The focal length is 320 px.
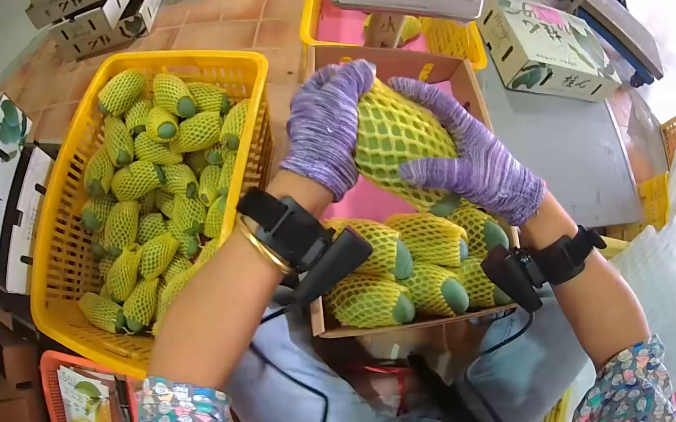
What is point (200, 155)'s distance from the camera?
668 mm

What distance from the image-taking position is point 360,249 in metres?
0.236

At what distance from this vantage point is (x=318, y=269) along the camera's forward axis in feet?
0.774

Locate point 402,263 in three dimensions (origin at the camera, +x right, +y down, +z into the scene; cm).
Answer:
(7.6, 6.3, 36.7)

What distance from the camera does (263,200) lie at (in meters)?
0.211

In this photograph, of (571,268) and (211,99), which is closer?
(571,268)

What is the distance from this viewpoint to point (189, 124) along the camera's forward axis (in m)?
0.557

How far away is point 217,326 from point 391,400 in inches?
17.02

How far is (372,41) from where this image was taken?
1.618 feet

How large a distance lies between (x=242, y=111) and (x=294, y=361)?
0.464 metres

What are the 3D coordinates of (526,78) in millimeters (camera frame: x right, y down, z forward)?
(473, -332, 646)

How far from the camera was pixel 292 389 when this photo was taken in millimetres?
296

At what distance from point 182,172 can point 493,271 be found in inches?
23.66

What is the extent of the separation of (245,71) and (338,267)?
536 mm

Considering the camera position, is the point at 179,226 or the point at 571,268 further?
the point at 179,226

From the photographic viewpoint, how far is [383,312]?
0.354 metres

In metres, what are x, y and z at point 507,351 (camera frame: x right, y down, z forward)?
(0.247, 0.217, 0.391)

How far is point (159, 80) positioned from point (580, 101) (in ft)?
3.902

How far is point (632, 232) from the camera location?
72.9cm

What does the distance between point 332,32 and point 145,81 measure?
0.607 meters
